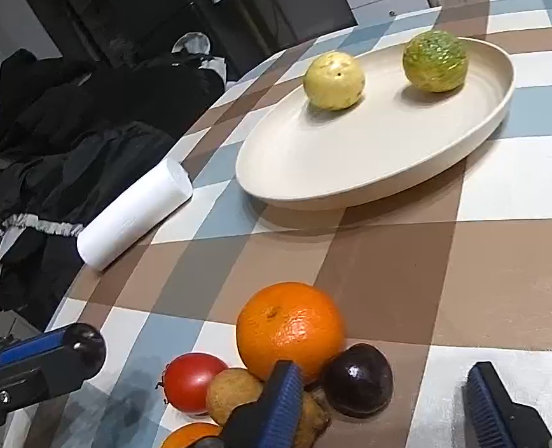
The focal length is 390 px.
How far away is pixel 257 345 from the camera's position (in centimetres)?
14.8

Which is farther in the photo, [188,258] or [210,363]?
[188,258]

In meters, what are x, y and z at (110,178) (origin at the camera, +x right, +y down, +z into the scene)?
(-0.322, -0.094, 0.701)

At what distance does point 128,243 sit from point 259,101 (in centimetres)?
23.6

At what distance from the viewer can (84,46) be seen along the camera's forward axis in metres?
2.51

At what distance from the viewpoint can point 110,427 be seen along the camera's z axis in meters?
0.22

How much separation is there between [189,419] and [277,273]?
0.10m

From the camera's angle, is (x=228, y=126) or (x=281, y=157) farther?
(x=228, y=126)

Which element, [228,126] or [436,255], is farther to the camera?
[228,126]

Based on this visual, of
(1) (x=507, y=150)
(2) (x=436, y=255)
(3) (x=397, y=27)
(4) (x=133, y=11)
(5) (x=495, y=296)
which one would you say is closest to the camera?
(5) (x=495, y=296)

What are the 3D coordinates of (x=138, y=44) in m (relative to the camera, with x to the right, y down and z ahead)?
(-0.974, -1.179, 2.288)

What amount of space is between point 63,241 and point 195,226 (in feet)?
1.75

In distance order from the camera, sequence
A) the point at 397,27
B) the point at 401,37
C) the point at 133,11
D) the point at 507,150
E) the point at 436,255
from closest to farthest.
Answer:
1. the point at 436,255
2. the point at 507,150
3. the point at 401,37
4. the point at 397,27
5. the point at 133,11

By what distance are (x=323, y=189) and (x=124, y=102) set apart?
0.72 meters

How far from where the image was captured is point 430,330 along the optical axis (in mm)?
145

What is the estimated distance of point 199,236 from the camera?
0.31 m

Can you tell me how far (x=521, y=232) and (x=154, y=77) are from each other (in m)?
0.89

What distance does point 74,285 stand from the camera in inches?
16.91

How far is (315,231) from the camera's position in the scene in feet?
0.76

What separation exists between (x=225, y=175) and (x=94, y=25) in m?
2.82

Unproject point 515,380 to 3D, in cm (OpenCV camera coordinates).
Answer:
(8.3, 5.5, 11.0)

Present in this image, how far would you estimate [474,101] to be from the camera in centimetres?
23.5

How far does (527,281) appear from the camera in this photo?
0.13m
